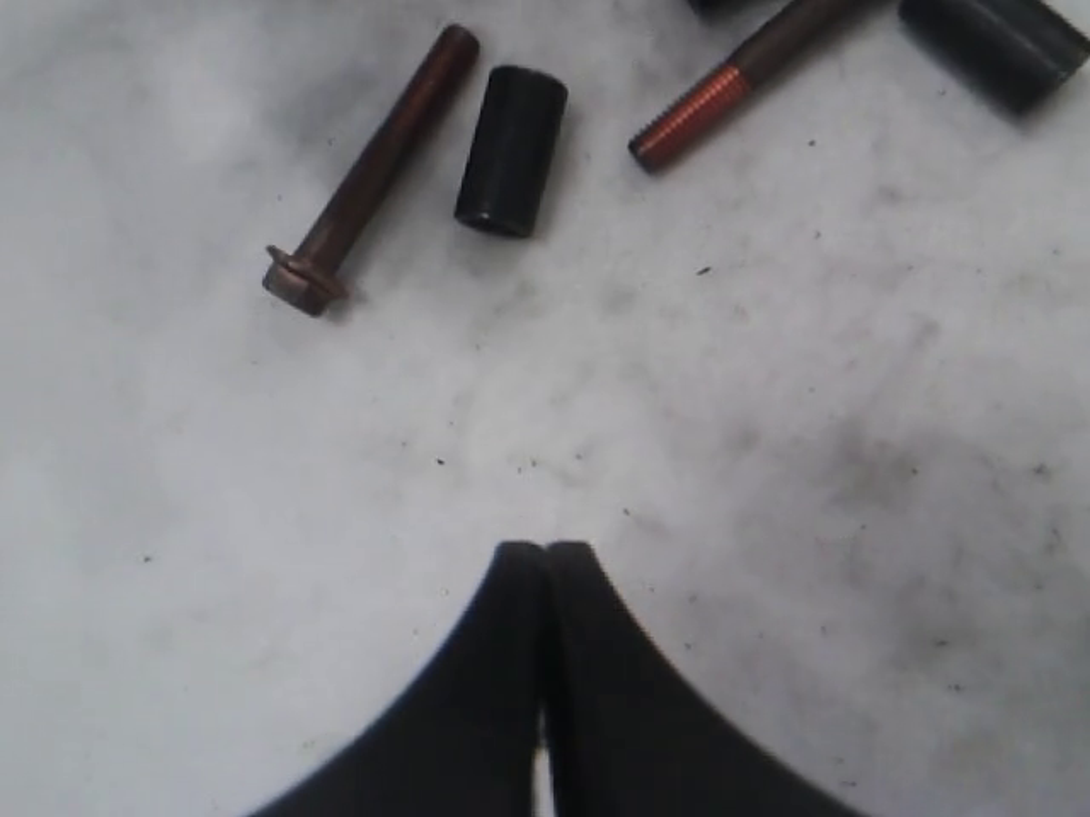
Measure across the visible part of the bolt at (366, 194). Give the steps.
Real span ≈ 7.2 cm
Edges: (282, 300), (477, 57)
Apparent span = √((477 − 282)² + (300 − 57)²) = 312 px
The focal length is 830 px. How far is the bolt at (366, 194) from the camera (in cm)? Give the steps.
Depth = focal length × real span / apparent span = 830 × 7.2 / 312 = 19.2 cm
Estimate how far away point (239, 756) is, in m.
0.193
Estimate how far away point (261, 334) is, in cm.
19.8
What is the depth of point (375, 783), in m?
0.062
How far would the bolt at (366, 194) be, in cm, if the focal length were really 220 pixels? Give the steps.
Depth = focal length × real span / apparent span = 220 × 7.2 / 312 = 5.1 cm
